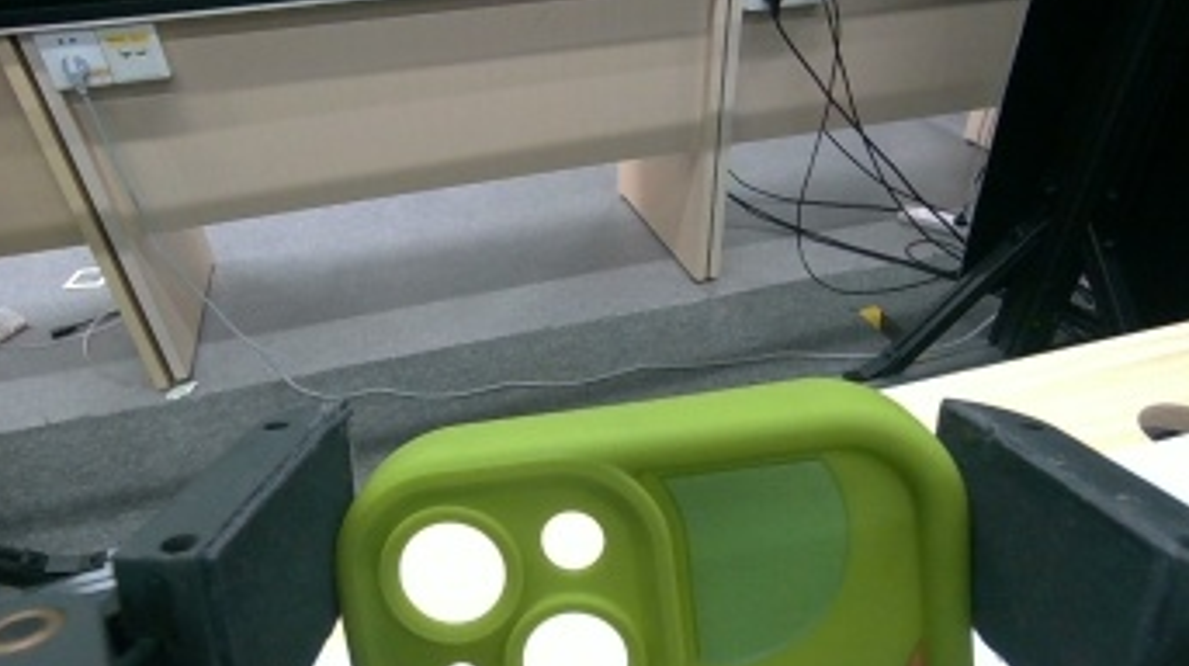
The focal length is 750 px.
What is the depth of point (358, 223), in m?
2.115
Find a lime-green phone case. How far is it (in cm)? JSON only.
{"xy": [653, 581], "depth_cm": 8.6}
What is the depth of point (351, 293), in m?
1.829
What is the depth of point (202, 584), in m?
0.065
